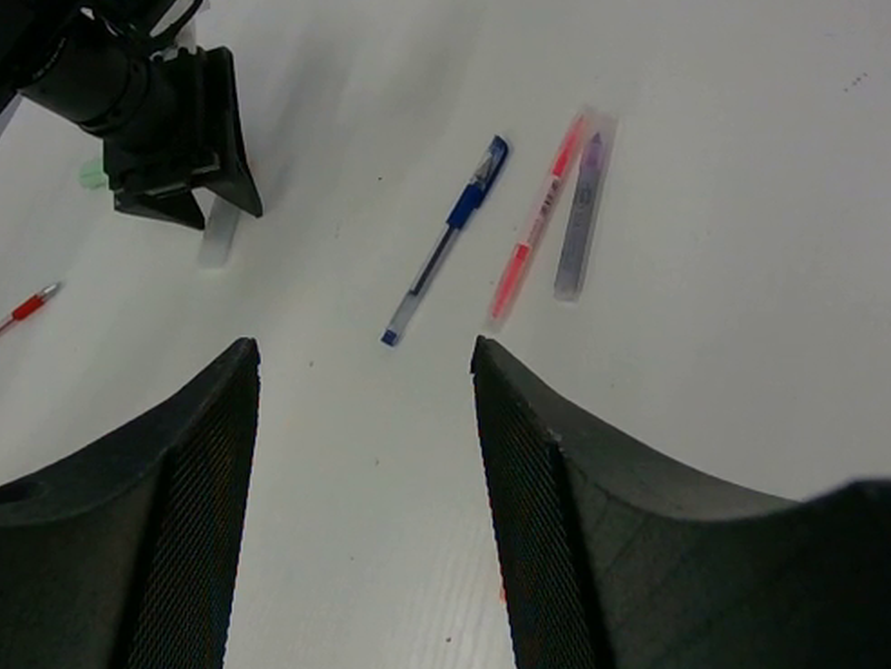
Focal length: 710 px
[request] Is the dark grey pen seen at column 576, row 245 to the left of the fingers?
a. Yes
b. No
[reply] b
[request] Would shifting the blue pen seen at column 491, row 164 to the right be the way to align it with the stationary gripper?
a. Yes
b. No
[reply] b
